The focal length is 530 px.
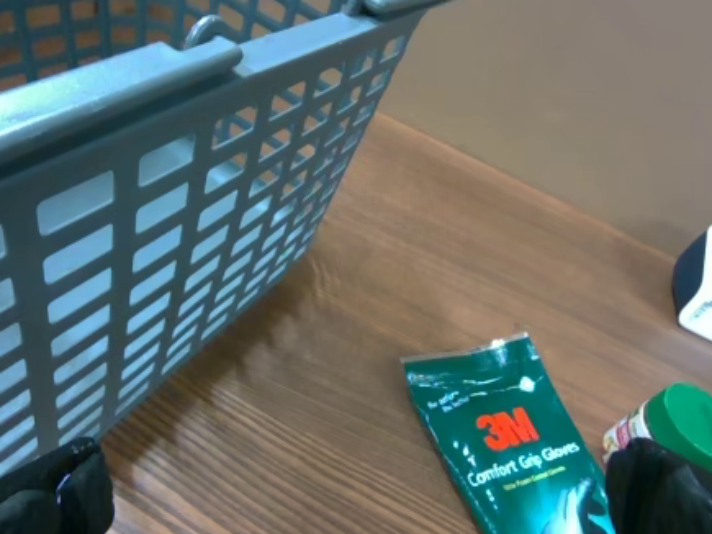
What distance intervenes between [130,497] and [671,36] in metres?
0.684

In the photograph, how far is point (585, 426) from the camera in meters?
0.467

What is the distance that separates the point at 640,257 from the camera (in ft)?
2.289

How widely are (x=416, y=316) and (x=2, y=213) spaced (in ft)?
1.318

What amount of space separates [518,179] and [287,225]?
485 millimetres

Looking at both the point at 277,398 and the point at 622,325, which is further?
the point at 622,325

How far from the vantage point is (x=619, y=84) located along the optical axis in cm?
63.3

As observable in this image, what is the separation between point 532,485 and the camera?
39.3 centimetres

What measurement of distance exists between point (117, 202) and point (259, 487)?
24.4 centimetres

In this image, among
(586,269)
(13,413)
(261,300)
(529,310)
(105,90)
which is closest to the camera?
(105,90)

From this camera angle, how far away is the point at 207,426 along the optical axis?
0.368 m

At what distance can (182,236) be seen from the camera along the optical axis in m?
0.236

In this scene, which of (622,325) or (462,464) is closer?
(462,464)

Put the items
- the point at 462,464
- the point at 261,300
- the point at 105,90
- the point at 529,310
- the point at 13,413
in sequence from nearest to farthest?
the point at 105,90, the point at 13,413, the point at 462,464, the point at 261,300, the point at 529,310

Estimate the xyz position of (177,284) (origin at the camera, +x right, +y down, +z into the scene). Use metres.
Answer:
(-0.088, 0.009, 0.263)

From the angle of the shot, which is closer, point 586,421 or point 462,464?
point 462,464

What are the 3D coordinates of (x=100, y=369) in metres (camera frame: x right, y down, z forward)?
(-0.122, 0.049, 0.253)

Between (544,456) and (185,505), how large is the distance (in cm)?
27.0

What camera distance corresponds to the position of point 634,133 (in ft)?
2.161

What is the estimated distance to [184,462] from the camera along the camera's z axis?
34.6 cm

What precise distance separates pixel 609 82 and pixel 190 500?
63.0cm

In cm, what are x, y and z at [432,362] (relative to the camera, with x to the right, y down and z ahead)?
(6.5, 8.1, 44.7)

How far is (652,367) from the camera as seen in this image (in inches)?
21.71
